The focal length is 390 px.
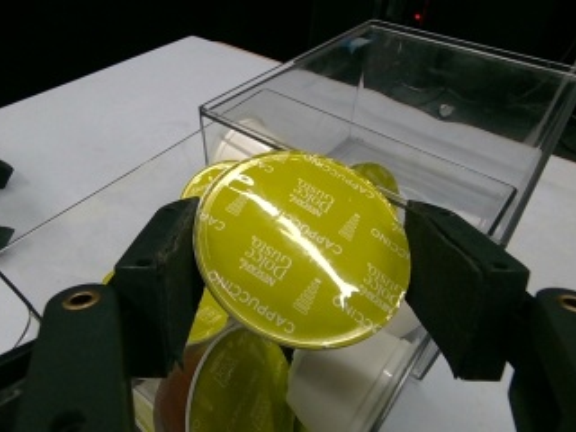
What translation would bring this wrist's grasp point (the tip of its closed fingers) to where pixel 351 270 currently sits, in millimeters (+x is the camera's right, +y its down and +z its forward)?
(9, 5, -32)

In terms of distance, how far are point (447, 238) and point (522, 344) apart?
0.02m

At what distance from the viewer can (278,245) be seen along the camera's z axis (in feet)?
0.26

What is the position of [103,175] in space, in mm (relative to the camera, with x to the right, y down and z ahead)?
(-159, -35, 329)

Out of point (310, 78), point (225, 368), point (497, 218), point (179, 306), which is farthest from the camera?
point (310, 78)

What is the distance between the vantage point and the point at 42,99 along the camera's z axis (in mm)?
417

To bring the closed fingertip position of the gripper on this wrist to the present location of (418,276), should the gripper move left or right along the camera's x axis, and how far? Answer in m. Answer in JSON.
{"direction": "right", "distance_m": 0.025}

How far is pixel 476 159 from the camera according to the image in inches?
12.92

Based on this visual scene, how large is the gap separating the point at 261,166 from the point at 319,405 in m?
0.08

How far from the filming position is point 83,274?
0.583 feet

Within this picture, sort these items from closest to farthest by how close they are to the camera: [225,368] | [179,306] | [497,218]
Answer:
[179,306], [225,368], [497,218]

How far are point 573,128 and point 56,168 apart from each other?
6.227ft

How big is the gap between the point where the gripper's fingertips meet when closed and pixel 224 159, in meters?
0.11

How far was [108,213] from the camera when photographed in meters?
0.18

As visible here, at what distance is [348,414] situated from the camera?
0.12 metres

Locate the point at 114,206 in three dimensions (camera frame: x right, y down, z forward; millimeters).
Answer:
(-80, -5, 177)

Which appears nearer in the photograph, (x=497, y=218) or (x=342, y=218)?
(x=342, y=218)

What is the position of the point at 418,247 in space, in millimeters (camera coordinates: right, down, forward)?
(29, 7, 89)

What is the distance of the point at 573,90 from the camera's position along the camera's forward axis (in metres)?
0.24

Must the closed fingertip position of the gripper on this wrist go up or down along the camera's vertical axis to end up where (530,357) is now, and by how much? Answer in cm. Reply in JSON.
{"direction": "down", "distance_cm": 1.8}

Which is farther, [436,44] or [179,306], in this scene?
[436,44]

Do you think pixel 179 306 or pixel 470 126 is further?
pixel 470 126

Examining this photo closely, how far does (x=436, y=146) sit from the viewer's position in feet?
1.12

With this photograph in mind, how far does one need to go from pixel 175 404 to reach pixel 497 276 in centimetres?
9.6

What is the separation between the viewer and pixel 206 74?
0.47 meters

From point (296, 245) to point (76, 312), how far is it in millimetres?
42

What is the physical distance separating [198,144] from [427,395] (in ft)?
0.59
